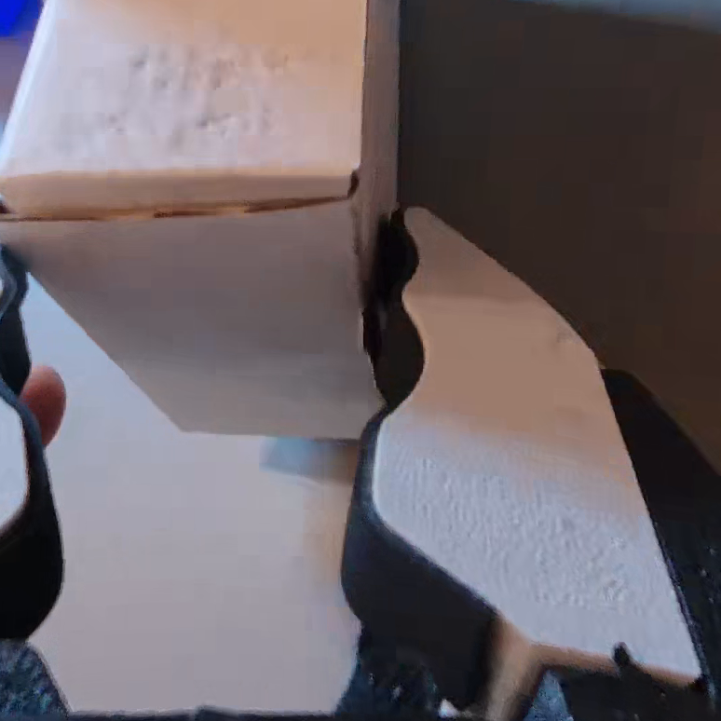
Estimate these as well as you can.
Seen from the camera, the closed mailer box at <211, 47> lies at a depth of ninety-eight millimetres.
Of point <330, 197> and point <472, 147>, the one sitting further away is point <472, 147>.
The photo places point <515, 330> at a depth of one hundred three millimetres.
